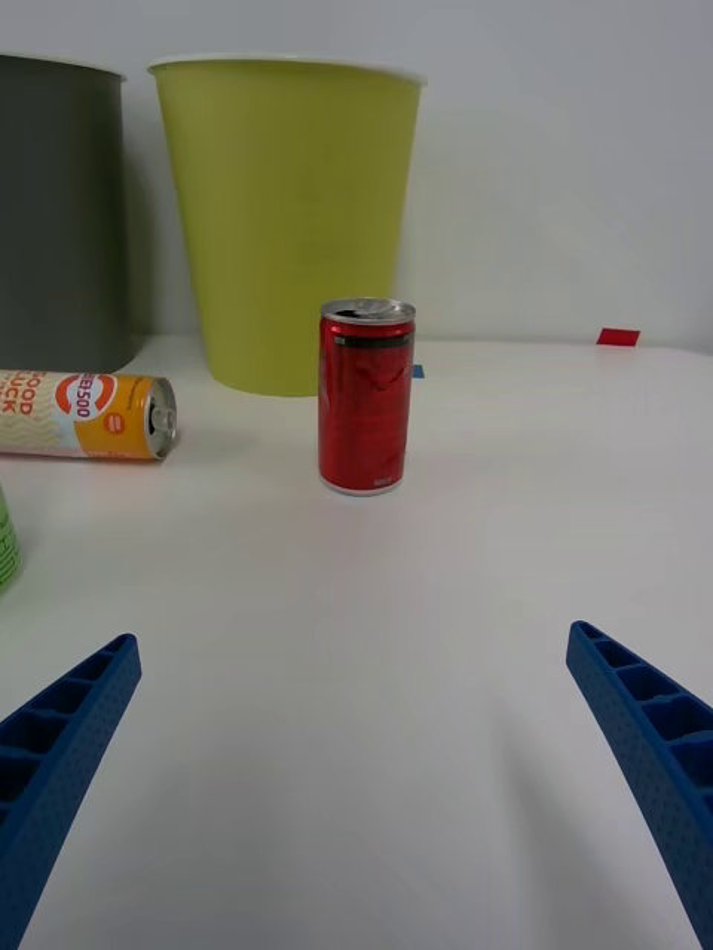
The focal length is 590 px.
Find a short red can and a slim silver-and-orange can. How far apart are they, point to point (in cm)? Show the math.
Short red can: at (364, 395), depth: about 31.2 cm
Slim silver-and-orange can: at (83, 414), depth: about 34.6 cm
Difference in the image plane: about 16.7 cm
Depth difference = 34.6 - 31.2 = 3.4 cm
Straight-line distance = sqrt(difference in the image plane^2 + depth difference^2) = sqrt(16.7^2 + 3.4^2) = 17.0 cm
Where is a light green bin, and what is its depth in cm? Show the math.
Position in the image: (288, 217)
Edges: (286, 60), (286, 395)
Size in pixels = 395 - 60 = 335 px
Physical size: about 22.9 cm
Depth = focal length * physical size / size in pixels = 590 * 22.9 / 335 = 40.3 cm
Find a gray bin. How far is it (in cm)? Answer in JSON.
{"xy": [60, 208], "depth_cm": 43.2}
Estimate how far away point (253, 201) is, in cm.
40.3
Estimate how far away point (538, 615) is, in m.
0.264
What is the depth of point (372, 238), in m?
0.446
